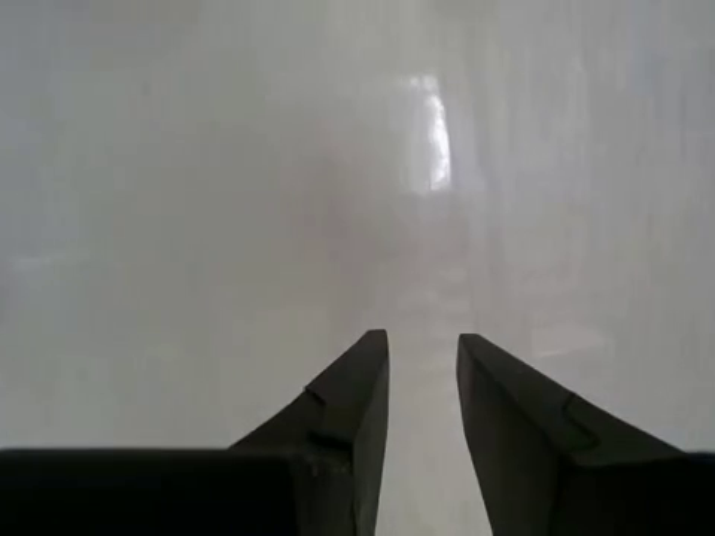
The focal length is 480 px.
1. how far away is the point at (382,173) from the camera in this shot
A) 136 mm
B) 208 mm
B) 208 mm
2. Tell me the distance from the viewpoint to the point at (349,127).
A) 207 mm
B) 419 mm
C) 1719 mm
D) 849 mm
A) 207 mm
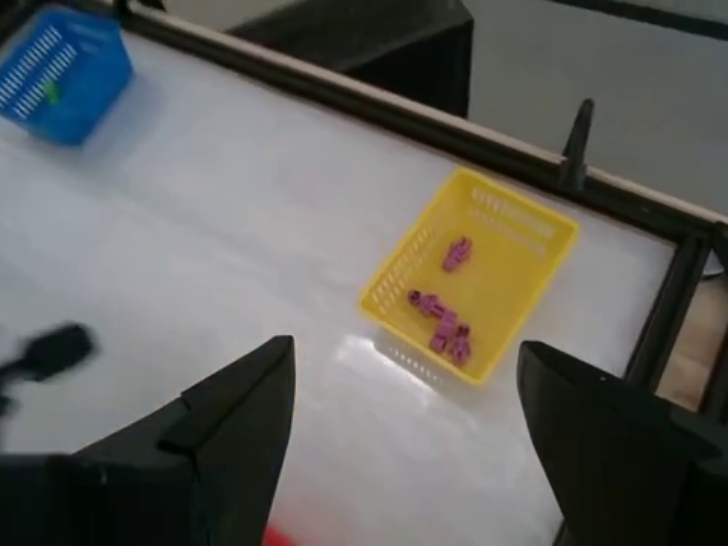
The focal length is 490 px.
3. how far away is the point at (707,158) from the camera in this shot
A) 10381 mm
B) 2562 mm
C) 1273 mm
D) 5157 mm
C) 1273 mm
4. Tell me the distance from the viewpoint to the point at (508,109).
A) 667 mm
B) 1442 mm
B) 1442 mm
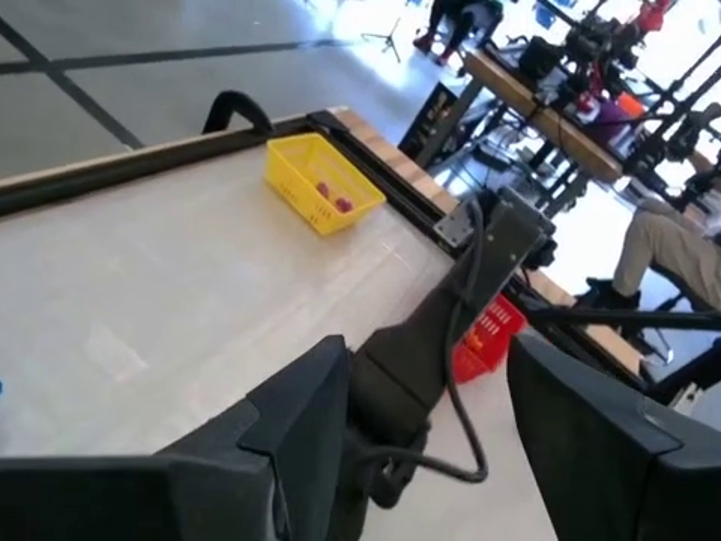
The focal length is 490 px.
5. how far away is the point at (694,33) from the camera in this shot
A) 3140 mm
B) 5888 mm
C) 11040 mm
A) 3140 mm
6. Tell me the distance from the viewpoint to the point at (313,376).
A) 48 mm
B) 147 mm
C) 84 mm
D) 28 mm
C) 84 mm
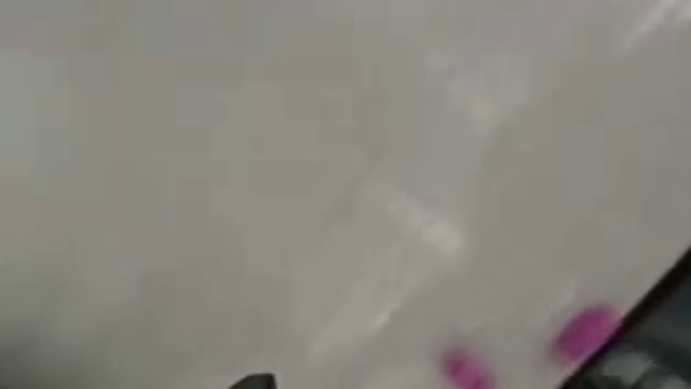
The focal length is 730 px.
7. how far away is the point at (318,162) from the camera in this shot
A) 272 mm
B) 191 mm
A) 272 mm
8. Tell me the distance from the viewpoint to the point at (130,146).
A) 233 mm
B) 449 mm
A) 233 mm
